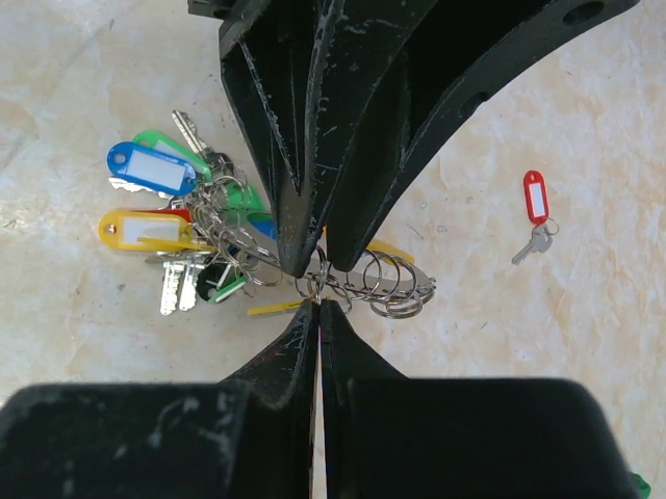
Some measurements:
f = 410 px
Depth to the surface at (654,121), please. 44.0 centimetres.
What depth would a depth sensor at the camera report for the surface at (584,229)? 39.2 centimetres.
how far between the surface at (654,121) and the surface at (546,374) 30.7 centimetres.
